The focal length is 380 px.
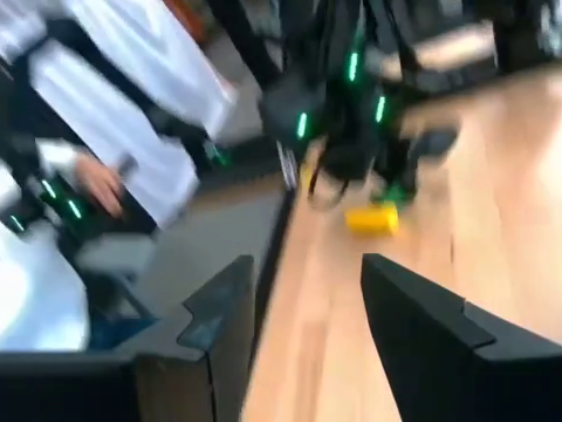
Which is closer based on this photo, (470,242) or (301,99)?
(301,99)

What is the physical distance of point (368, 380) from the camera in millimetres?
388

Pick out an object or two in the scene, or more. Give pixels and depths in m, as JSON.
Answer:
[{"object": "table", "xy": [316, 317], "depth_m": 0.473}]

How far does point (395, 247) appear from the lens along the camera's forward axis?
48.2 cm

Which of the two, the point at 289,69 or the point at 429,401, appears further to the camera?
the point at 289,69

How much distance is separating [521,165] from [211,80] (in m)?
2.542

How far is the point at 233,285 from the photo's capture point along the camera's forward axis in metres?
0.083

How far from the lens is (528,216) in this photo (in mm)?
418

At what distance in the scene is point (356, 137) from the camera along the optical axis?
0.425 meters

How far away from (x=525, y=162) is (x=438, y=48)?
36.9cm

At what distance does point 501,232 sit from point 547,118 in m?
0.188

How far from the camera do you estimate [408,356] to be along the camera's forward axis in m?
0.079

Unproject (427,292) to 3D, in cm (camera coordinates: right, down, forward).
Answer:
(3.1, 1.7, 8.0)

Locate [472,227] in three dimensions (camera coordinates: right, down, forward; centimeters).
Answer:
(22.0, 1.9, 44.4)

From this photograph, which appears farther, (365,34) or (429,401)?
(365,34)

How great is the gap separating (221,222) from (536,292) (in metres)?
0.525

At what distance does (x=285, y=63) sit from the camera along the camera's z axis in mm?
430

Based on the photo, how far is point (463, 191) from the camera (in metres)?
0.487
